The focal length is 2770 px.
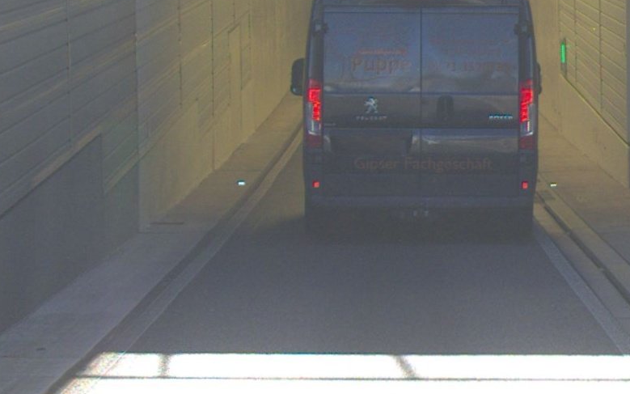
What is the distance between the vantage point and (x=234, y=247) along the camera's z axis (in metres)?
22.7

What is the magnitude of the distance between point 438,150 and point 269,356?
8361mm

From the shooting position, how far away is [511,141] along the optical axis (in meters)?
23.0

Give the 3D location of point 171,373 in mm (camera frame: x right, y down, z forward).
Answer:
(-724, 883, 14063)

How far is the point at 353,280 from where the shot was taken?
19681 millimetres

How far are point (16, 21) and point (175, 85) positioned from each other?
33.6 feet

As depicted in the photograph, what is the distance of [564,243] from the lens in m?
23.3

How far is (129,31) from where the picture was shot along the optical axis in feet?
71.7

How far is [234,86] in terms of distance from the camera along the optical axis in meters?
33.6

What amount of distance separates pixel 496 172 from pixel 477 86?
731mm

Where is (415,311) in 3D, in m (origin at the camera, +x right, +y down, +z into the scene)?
(0.63, 0.72, 17.47)

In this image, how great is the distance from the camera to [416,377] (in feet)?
45.2

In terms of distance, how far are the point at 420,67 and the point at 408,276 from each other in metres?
3.28

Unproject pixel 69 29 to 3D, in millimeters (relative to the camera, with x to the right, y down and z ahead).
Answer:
(-1608, -1090, 18205)

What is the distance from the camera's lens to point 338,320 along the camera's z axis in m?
16.9

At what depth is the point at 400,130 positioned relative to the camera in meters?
23.1

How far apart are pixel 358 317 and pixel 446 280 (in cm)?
263
